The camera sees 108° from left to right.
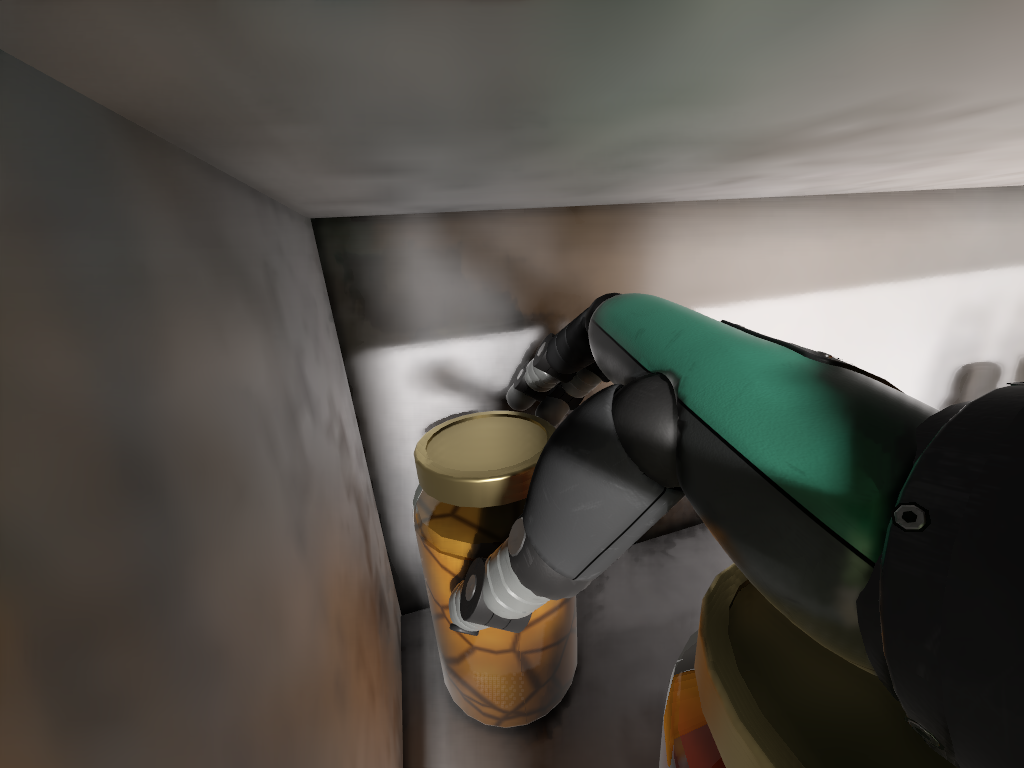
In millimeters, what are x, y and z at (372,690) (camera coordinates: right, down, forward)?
(-62, 137, 167)

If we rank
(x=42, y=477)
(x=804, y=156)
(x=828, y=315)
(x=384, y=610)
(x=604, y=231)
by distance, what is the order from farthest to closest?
(x=828, y=315)
(x=604, y=231)
(x=384, y=610)
(x=804, y=156)
(x=42, y=477)

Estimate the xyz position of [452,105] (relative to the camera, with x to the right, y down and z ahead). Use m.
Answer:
(-0.011, -0.052, 0.070)

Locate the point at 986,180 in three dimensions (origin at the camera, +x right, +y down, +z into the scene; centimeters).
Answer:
(36.0, -15.4, 28.3)

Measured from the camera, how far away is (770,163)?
0.149 m

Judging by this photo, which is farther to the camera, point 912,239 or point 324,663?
point 912,239

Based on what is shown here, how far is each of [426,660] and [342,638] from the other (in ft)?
0.521

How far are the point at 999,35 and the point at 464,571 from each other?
21.2 centimetres

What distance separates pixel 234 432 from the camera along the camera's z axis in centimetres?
8.3

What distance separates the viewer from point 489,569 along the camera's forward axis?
13.8 cm

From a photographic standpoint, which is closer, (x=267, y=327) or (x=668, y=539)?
(x=267, y=327)

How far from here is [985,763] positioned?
0.041 metres

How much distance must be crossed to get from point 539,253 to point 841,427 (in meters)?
0.214

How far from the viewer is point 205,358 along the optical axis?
7.6 cm

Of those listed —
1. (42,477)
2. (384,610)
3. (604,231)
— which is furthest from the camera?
(604,231)

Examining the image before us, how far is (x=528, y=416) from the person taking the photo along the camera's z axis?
0.745 ft

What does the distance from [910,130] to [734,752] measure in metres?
0.176

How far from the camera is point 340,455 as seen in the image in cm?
18.1

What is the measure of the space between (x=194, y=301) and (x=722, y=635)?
0.142m

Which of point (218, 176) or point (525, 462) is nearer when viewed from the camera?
point (218, 176)

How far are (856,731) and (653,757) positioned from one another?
183 mm

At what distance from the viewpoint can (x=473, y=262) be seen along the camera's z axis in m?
0.239

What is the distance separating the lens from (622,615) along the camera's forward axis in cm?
28.0
